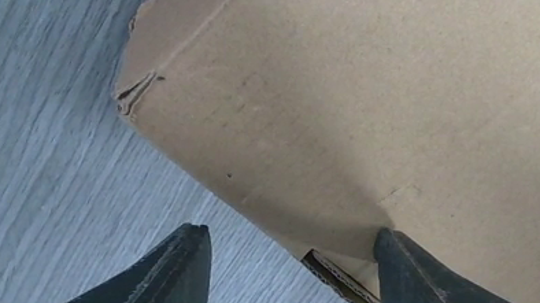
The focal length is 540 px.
fingertip distance (the box located at (465, 45)):
7 cm.
